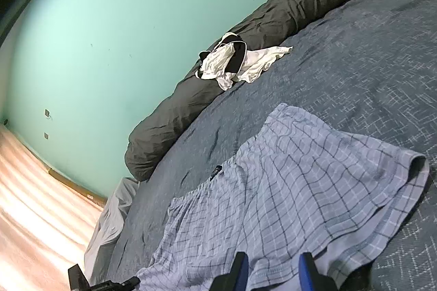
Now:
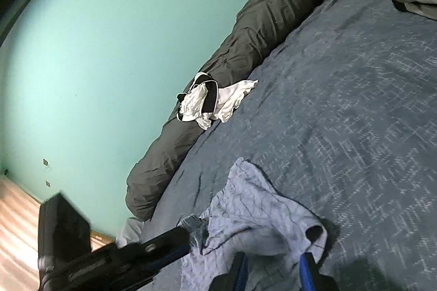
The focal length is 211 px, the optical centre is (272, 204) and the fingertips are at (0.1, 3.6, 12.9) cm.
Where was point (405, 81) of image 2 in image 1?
out of view
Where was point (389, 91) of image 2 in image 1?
out of view
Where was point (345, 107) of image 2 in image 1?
[417, 68]
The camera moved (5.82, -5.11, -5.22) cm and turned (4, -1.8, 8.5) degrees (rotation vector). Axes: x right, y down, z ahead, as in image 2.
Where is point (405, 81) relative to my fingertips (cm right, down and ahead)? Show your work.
In image 1: out of view, so can't triangulate
Depth by eye: about 15.1 cm
Right of the camera: about 13.2 cm
Down from the camera: about -12.2 cm
Offset = (right, down, depth) - fingertips = (13.2, -12.2, 15.1) - (0.1, 3.6, 12.9) = (13.1, -15.8, 2.2) cm
Between the fingers? no
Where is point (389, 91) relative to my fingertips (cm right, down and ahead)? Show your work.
In image 1: out of view, so can't triangulate
Depth by eye: about 16.5 cm
Right of the camera: about 11.7 cm
Down from the camera: about -11.3 cm
Offset = (right, down, depth) - fingertips = (11.7, -11.3, 16.5) - (0.1, 3.6, 12.9) = (11.6, -14.9, 3.6) cm
Between the fingers? no
